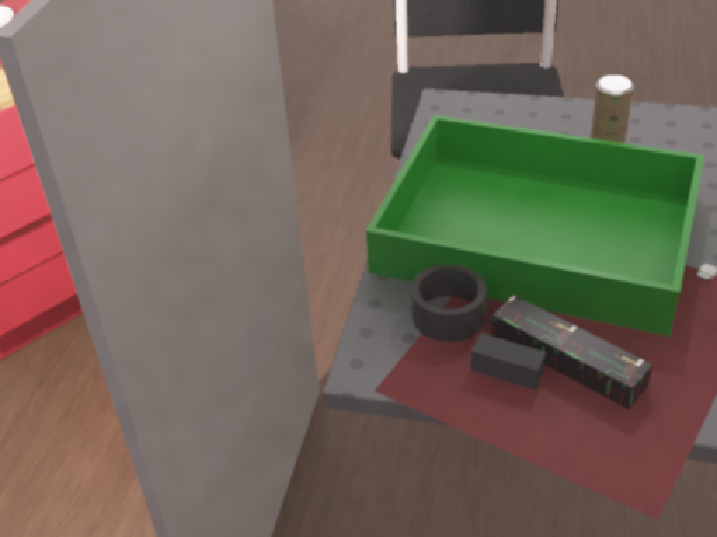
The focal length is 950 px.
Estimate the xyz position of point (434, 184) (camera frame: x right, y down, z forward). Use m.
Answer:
(0.116, -0.129, 1.449)

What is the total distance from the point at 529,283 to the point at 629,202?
0.901 ft

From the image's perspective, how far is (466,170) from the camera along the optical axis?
1472mm

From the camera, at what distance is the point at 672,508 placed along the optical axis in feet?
6.593

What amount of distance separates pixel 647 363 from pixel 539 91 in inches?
56.70

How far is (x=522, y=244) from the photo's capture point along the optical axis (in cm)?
132.9

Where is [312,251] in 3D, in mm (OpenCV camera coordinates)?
(-132, -49, 2707)

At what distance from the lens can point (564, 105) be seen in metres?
1.603

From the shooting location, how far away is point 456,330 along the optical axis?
3.886 ft

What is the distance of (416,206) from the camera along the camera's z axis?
1.409 m

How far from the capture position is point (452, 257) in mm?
1232

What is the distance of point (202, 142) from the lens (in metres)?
1.393

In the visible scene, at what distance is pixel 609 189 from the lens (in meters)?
1.413

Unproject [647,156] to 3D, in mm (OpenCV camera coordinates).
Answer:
(417, -162, 1366)

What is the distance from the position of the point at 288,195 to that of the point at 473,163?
1.623ft

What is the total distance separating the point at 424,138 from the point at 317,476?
98.0 cm

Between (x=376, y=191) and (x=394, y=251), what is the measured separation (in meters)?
1.661

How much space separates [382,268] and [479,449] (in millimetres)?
980
